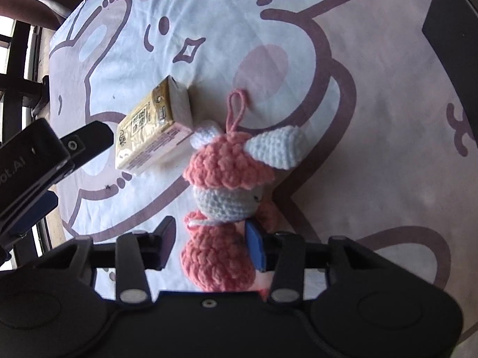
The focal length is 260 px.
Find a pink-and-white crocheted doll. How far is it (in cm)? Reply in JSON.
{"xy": [228, 173], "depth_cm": 14.2}
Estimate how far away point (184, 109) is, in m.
0.195
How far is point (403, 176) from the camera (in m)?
0.133
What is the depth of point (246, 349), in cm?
4.1
